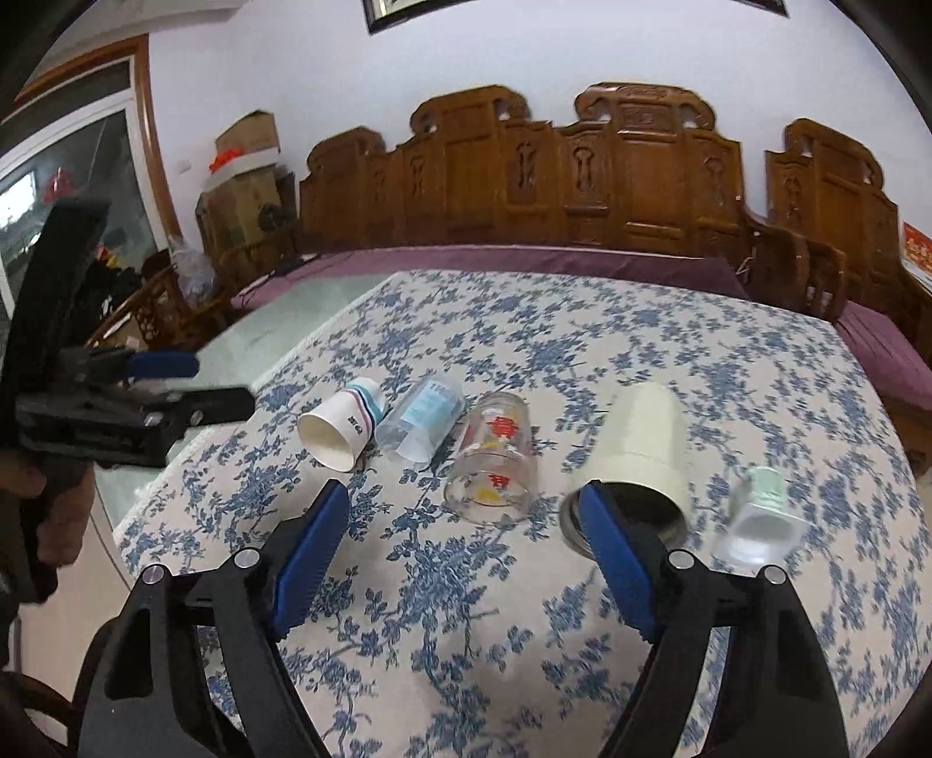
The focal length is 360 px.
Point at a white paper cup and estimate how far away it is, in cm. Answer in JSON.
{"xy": [341, 424], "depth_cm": 31.5}
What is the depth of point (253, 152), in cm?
143.7
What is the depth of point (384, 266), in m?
1.269
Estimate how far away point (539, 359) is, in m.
0.447
